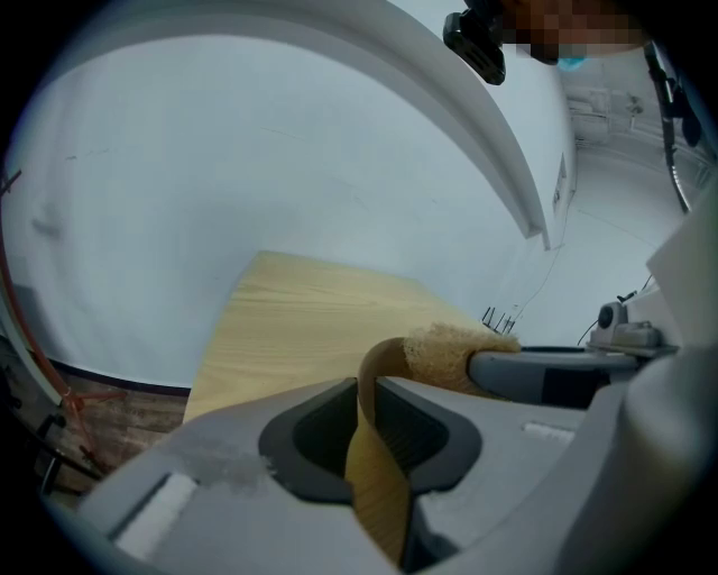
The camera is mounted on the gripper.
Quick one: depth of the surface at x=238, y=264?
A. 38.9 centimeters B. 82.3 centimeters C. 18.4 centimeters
A

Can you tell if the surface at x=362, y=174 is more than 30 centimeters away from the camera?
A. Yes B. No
A

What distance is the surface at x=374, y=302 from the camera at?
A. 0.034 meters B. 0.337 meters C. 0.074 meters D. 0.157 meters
B

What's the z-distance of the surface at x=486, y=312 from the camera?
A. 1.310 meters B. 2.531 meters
A

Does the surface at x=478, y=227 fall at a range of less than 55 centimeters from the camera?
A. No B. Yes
A

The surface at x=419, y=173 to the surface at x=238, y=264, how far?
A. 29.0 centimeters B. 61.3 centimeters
B

